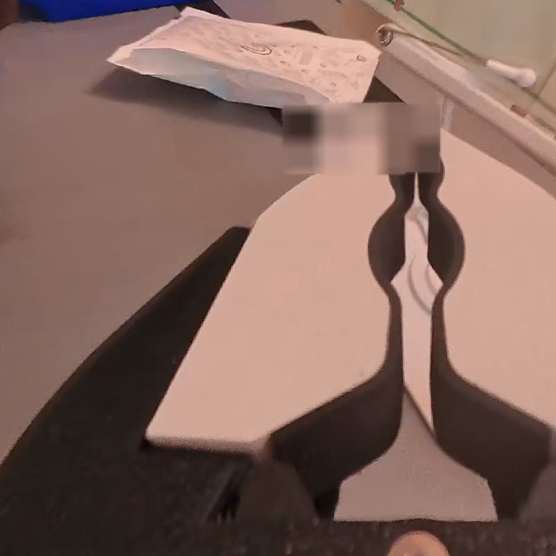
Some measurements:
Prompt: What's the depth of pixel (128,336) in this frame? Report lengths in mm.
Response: Approximately 86mm.

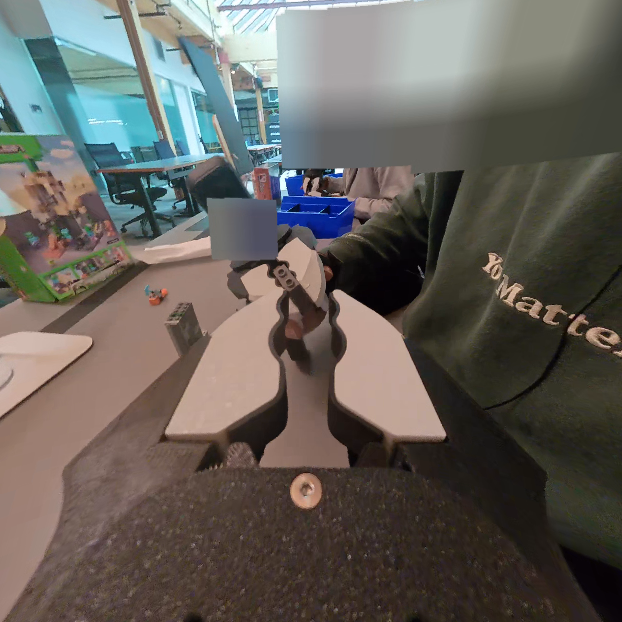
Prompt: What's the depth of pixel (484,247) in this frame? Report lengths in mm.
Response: Approximately 244mm.

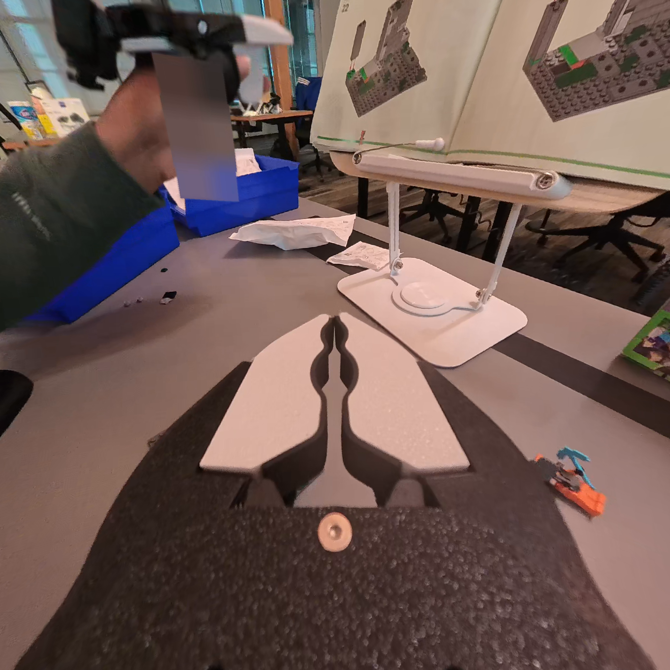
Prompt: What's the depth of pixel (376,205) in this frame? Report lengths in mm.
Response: Approximately 2989mm.

